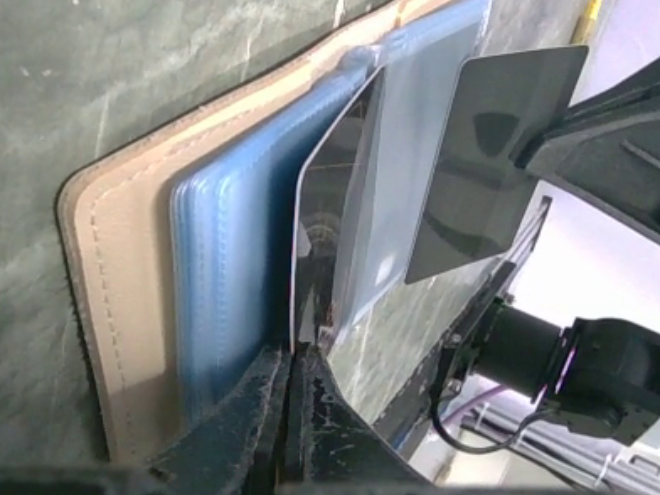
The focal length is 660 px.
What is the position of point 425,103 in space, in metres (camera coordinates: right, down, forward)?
(0.026, -0.039, 0.182)

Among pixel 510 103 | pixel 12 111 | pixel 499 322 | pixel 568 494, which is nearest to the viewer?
pixel 568 494

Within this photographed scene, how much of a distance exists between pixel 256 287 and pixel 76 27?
59 millimetres

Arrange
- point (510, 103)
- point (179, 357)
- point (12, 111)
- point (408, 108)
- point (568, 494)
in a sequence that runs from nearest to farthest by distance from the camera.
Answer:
point (568, 494)
point (12, 111)
point (179, 357)
point (408, 108)
point (510, 103)

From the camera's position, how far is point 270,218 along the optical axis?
0.12 m

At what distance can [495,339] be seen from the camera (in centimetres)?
51.6

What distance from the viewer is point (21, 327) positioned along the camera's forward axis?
9.0cm

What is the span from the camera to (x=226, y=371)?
124 millimetres

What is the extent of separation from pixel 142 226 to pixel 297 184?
0.121 feet

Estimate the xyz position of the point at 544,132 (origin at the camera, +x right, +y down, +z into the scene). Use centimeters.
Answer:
(7.3, -3.9, 22.6)

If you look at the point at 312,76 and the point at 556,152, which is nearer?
the point at 312,76

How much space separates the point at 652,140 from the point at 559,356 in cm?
29.9

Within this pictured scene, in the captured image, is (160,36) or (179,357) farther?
(179,357)

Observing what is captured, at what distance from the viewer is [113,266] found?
9.7 centimetres

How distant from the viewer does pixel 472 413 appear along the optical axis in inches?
34.39

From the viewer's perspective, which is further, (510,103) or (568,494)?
(510,103)

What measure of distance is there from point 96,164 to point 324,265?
7.0 centimetres

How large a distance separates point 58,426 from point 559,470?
84.2cm

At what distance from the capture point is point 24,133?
3.12 inches

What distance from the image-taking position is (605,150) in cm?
23.3

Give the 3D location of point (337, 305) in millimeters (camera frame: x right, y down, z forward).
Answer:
(2, 15, 175)

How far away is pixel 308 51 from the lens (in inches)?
5.08
